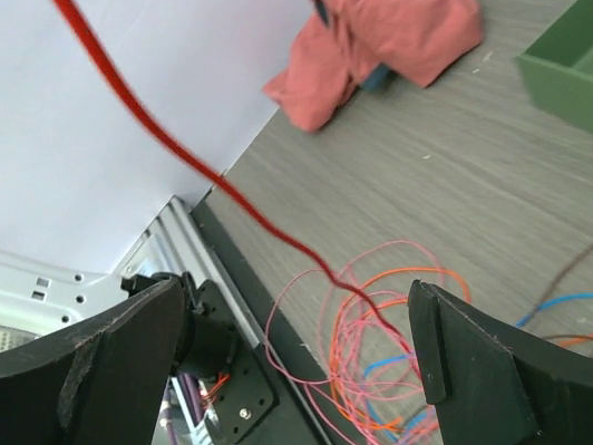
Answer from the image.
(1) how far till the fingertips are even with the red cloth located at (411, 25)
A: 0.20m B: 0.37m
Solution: B: 0.37m
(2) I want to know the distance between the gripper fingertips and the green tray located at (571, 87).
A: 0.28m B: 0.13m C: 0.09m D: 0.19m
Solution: A: 0.28m
